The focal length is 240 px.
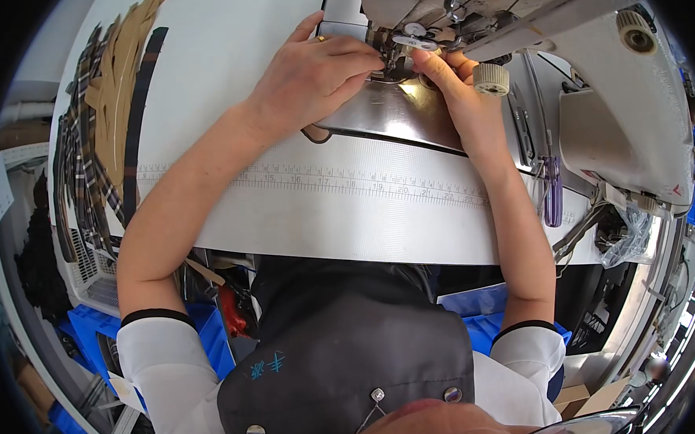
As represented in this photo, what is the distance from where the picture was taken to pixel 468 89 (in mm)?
151

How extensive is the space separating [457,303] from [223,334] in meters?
0.647

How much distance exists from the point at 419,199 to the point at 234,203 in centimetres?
18.2

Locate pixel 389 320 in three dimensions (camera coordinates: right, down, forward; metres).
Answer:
(0.035, 0.087, 0.189)

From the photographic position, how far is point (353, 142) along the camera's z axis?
0.218 meters

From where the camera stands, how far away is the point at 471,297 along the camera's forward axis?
599 millimetres

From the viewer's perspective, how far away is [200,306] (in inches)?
18.94

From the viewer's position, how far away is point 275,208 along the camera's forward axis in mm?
223

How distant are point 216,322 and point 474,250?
0.570 m

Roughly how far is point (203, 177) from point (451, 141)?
0.232 metres

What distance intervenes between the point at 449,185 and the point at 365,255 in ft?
0.369

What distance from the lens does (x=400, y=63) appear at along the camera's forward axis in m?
0.198

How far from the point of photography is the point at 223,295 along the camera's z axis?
795 millimetres

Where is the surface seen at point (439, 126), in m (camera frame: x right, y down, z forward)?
(0.091, -0.091, 0.220)

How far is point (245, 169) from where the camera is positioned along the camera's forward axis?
0.211 metres

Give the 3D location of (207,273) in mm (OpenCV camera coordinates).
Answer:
(-330, 128, 490)

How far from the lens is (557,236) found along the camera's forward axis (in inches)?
10.54
